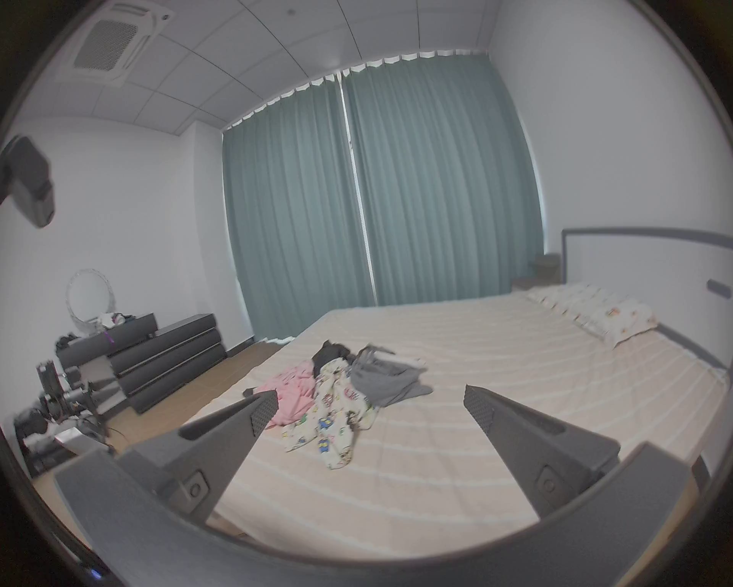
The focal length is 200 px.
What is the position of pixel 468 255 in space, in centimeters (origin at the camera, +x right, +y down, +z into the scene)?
(87.5, -33.0, 156.4)

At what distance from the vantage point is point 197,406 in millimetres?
1113

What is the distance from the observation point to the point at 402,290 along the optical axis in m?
1.760

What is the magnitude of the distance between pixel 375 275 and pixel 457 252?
0.753 metres

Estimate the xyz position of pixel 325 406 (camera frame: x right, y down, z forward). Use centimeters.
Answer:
(-11.4, 31.2, 50.1)

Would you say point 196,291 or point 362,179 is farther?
point 196,291

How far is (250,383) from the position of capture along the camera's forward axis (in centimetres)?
73.0

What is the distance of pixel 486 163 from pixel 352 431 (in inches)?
80.31

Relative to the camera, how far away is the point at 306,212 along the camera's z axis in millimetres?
1821

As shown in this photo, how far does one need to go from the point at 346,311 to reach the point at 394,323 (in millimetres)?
566

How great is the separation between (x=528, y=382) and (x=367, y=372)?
499 mm

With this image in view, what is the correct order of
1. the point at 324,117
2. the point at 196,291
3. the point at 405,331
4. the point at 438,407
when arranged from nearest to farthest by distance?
the point at 438,407, the point at 405,331, the point at 324,117, the point at 196,291

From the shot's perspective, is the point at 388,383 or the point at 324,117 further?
the point at 324,117

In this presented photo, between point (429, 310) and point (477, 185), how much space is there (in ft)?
3.812

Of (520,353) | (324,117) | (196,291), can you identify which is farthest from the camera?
(196,291)

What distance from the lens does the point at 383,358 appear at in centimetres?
65.2

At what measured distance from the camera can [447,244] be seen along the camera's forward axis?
1585mm

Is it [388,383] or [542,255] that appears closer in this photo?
[388,383]

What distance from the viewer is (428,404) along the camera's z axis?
0.508 metres

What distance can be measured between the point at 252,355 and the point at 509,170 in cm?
318.3

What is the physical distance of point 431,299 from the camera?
1713 millimetres

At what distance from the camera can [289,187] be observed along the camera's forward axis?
1.793 metres

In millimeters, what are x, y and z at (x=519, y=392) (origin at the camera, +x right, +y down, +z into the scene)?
(438, 281, 439)
